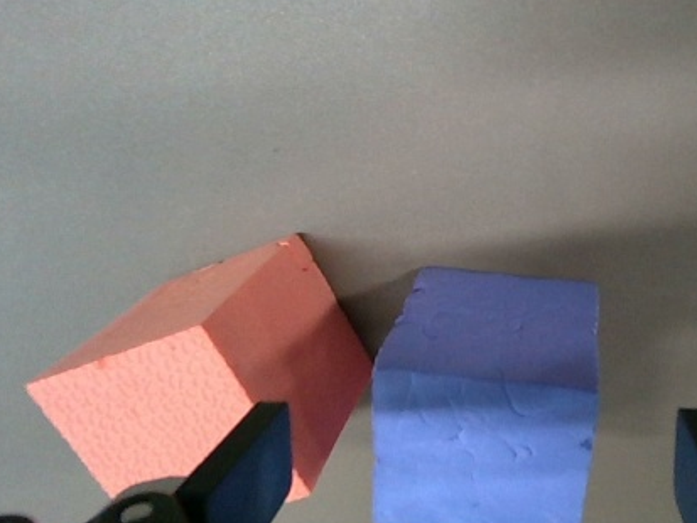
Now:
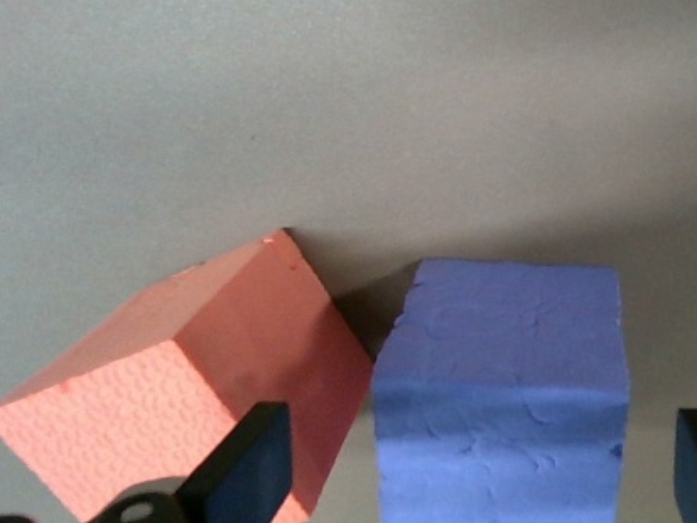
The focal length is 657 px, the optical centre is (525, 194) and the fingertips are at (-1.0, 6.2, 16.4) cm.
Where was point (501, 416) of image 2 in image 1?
[486, 408]
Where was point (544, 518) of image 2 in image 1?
[519, 504]
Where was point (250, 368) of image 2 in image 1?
[266, 356]
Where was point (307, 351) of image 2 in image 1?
[316, 345]
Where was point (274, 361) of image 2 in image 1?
[286, 352]
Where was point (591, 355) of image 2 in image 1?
[568, 358]
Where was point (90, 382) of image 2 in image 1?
[125, 360]
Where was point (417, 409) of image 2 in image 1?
[412, 399]
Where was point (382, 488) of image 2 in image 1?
[376, 470]
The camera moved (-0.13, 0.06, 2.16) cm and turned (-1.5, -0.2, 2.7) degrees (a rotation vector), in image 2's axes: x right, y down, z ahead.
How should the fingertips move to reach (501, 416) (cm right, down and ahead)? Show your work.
Same point in image 1: (486, 408)
Lens distortion: small
With the camera's turn undone = (486, 408) rotated by (1.5, 0.2, -2.7) degrees = (498, 391)
Shift in y = 391 - 416 = -25 px
Pixels from centre = 391 - 194 = 197 px
Depth = (focal length * move down - pixels from centre * move ahead) / shift = (657 * 0.06 - 197 * 2.16) / (-25) = (39.42 - 425.52) / (-25) = -386.1 / (-25) = 15.4 cm
Right of the camera = (x - centre x) * depth / focal length = (501 - 525) * 15.4 / 657 = -0.6 cm
Down from the camera = (y - centre y) * depth / focal length = (416 - 194) * 15.4 / 657 = 5.2 cm
From the fingertips = (right, down, depth) - fingertips = (-0.6, 5.2, 15.4) - (-1.0, 6.2, 16.4) = (0.4, -1.0, -1.0) cm
Between the fingers? maybe
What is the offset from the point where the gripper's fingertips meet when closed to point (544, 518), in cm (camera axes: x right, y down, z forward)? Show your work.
Same point in image 1: (519, 504)
Lens distortion: small
With the camera's turn undone = (519, 504) rotated by (1.5, 0.2, -2.7) degrees = (535, 483)
Shift in y = 483 - 518 = -35 px
Pixels from centre = 483 - 194 = 289 px
Depth = (focal length * move down - pixels from centre * move ahead) / shift = (657 * 0.06 - 289 * 2.16) / (-35) = (39.42 - 624.24) / (-35) = -584.82 / (-35) = 16.7 cm
Right of the camera = (x - centre x) * depth / focal length = (544 - 525) * 16.7 / 657 = 0.5 cm
Down from the camera = (y - centre y) * depth / focal length = (518 - 194) * 16.7 / 657 = 8.2 cm
From the fingertips = (right, down, depth) - fingertips = (0.5, 8.2, 16.7) - (-1.0, 6.2, 16.4) = (1.5, 2.0, 0.3) cm
Between the fingers? no
